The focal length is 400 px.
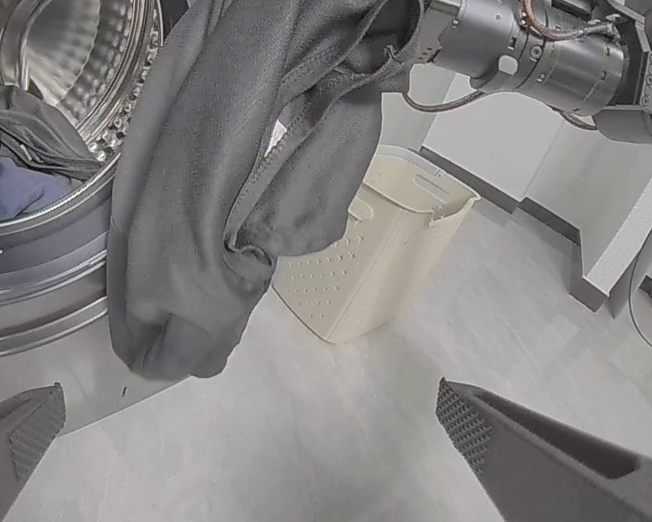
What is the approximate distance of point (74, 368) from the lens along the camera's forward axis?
1.281 ft

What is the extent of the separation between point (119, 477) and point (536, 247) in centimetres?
218.4

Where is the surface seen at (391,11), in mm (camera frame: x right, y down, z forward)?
(39, -126, 186)

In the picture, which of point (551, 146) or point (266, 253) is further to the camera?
point (551, 146)

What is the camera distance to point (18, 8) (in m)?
0.322

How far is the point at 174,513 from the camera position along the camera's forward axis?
1.560 ft

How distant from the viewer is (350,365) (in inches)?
33.48

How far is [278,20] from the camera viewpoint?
0.575 feet

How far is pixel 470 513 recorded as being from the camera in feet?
2.187

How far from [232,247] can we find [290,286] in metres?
0.670

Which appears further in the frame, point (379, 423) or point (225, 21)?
point (379, 423)

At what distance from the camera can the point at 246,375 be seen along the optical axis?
0.714 metres

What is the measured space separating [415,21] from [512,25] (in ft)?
0.186

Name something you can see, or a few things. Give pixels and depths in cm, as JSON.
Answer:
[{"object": "dark skirting strip", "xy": [522, 198], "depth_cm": 256.8}]

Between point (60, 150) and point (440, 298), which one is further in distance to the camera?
point (440, 298)

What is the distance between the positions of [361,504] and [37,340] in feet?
1.741

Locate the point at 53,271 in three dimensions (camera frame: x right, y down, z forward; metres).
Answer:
(-0.230, 0.016, 0.297)

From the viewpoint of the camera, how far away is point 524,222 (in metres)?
2.462
